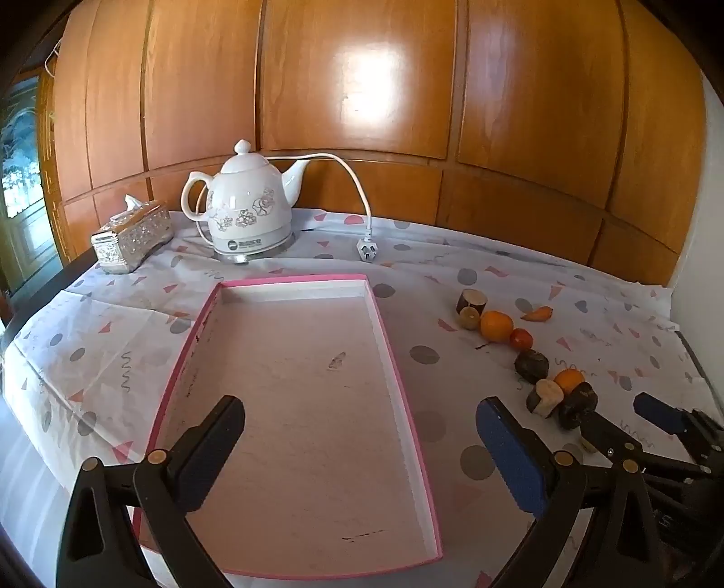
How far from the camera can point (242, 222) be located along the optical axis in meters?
0.383

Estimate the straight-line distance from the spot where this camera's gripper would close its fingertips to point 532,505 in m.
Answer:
0.094

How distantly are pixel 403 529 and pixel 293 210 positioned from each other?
0.554 metres

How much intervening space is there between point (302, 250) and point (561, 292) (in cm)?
44.6

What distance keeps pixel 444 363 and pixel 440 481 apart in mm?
122

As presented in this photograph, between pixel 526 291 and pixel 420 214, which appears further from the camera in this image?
pixel 420 214

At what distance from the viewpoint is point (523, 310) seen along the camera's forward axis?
35.8cm

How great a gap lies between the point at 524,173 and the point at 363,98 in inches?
13.14

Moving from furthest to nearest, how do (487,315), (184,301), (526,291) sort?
(526,291)
(184,301)
(487,315)

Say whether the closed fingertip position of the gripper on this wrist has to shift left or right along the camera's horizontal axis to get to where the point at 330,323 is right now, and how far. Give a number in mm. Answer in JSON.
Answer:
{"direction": "left", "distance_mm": 32}

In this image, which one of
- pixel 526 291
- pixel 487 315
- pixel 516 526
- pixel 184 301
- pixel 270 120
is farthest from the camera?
pixel 270 120

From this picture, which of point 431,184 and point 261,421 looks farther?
point 431,184

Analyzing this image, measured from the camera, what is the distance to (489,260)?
0.467m

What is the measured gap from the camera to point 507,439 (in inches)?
3.07

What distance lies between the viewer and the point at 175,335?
0.904 feet

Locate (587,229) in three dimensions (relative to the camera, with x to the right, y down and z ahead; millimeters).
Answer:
(504, -189, 441)

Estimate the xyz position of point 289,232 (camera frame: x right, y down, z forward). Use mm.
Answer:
(-124, -146, 468)

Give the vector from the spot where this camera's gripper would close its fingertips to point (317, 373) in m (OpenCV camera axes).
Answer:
(-0.038, 0.018, 0.114)

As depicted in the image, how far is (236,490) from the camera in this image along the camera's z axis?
151 millimetres

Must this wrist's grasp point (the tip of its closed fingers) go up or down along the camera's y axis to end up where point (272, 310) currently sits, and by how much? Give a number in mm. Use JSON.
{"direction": "up", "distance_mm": 40}

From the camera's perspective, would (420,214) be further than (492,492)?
Yes

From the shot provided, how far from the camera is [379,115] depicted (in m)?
0.410

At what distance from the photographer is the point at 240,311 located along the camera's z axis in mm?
311

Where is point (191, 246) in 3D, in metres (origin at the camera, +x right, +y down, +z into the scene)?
(-0.336, -0.137, 0.470)

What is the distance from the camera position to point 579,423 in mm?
184

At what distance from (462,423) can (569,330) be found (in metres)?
0.267

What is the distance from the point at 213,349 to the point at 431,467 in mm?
232
